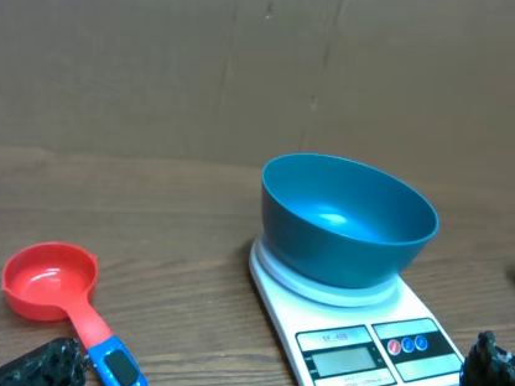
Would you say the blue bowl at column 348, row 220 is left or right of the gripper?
right

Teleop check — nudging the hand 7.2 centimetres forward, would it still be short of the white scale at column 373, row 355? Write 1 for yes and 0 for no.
1

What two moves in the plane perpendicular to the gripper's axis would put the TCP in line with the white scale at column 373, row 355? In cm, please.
7.5 to the right, 16.6 down

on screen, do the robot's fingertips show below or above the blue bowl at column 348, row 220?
below

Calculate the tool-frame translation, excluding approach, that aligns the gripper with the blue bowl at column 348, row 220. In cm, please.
7.6 to the right, 12.6 down

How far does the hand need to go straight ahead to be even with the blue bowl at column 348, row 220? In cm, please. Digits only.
33.2

